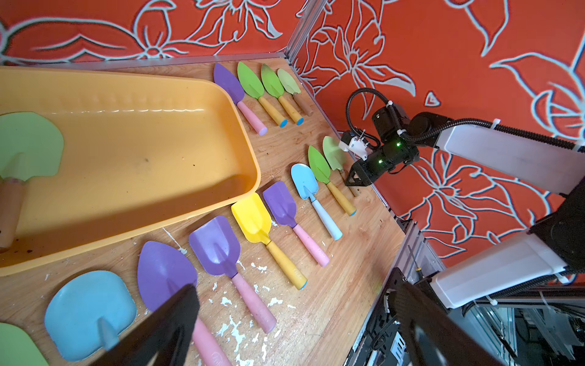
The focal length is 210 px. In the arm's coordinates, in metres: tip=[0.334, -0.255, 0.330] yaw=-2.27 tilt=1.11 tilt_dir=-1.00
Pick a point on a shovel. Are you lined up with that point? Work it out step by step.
Shovel: pixel (214, 242)
Going straight down, the gripper lands at: (197, 307)
Offset right in the picture ≈ 0.003 m
Offset up in the picture ≈ 0.091 m
Picture right, in the arm's axes = (cos(yaw), sin(yaw)) = (cos(-2.27), sin(-2.27)) = (-0.644, -0.765)
Picture up, in the arm's axes = (-sin(yaw), cos(yaw)) = (0.765, -0.644)
Move = offset right × picture right + offset up × picture up = 0.003 × (-0.644, -0.765) + 0.091 × (0.765, -0.644) = (0.068, -0.061) m
New position = tip + move = (0.334, -0.255) + (0.068, -0.061) = (0.402, -0.316) m
Length of the move = √(0.068² + (-0.061)²) = 0.091 m
Lined up (within 0.02 m)? 0.091 ≥ 0.02, so no
